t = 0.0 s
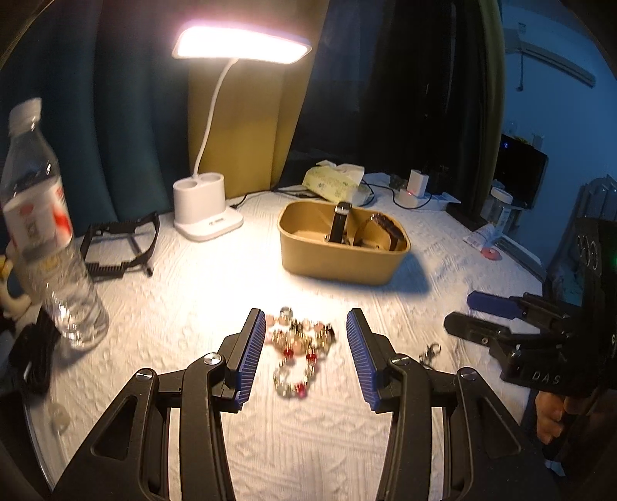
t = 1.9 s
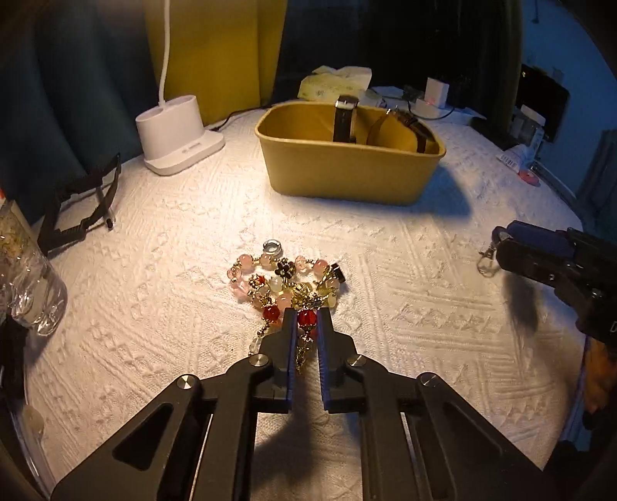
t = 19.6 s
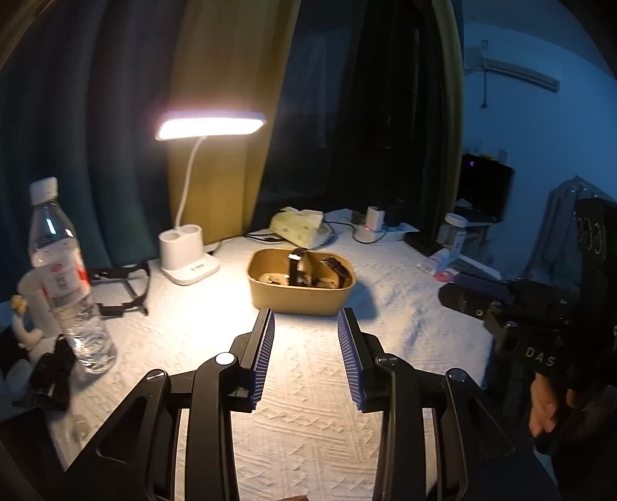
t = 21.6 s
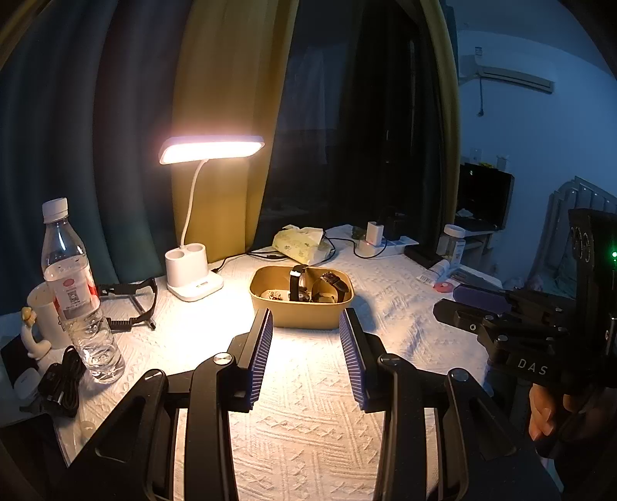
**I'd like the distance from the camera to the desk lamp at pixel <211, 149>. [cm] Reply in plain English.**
Roughly 27.3 centimetres.

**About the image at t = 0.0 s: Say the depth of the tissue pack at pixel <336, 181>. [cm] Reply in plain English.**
Approximately 44.8 centimetres.

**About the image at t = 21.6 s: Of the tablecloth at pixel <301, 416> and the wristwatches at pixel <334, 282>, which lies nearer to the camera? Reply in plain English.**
The tablecloth is the nearer one.

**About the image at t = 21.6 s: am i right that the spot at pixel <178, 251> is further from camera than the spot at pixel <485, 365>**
Yes.

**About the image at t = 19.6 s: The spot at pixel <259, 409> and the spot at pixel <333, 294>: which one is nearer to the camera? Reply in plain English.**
I'd say the spot at pixel <259, 409>.

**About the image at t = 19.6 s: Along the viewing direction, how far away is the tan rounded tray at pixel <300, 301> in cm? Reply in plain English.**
33.4 centimetres or so.

